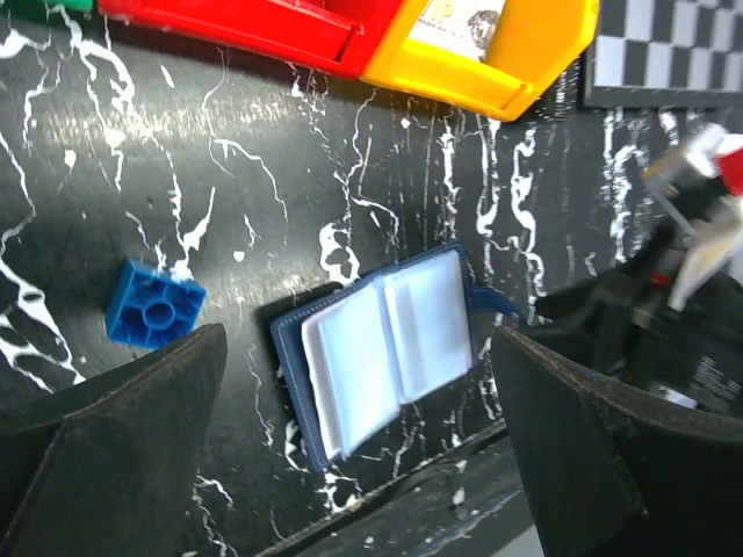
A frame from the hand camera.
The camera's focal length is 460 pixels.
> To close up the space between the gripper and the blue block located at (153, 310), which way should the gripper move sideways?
left
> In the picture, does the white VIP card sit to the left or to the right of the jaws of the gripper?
right
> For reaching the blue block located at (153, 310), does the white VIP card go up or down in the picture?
down
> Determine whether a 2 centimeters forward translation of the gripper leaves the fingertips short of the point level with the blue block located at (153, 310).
yes
